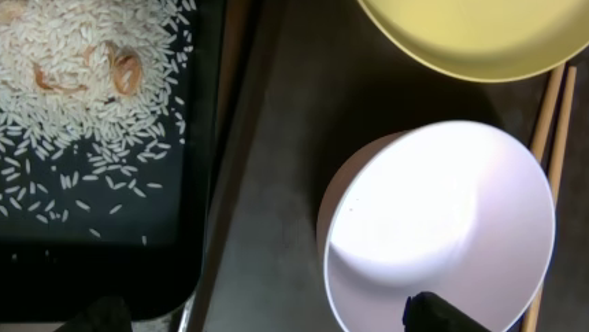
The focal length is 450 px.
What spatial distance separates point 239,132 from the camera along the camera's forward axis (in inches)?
8.63

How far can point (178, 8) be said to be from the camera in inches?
7.91

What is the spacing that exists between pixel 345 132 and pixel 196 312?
0.400 feet

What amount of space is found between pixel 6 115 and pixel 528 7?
0.890 ft

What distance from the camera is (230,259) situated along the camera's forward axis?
0.232 m

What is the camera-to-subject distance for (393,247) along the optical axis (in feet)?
0.843

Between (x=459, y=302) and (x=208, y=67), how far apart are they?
189mm

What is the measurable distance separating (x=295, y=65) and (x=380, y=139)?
0.198 ft

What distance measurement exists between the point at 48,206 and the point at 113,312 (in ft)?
0.454

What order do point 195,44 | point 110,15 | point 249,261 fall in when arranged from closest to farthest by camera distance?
point 110,15 < point 195,44 < point 249,261

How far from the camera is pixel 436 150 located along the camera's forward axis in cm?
24.2

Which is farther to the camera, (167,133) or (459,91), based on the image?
(459,91)

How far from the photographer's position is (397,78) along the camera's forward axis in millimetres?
238

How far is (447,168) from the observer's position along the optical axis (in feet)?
0.818

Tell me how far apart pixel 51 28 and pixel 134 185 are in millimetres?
78

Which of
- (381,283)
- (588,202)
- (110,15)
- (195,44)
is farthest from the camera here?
(588,202)

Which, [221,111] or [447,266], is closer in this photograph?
[221,111]

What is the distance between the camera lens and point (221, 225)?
227 millimetres

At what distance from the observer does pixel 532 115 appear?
0.267 m

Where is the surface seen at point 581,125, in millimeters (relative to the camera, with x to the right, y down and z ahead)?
(172, -24, 278)

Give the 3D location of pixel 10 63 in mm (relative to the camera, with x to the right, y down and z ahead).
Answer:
(-122, -44, 181)

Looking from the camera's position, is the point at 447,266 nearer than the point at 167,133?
No

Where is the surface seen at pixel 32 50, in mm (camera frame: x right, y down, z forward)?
(-112, -49, 181)
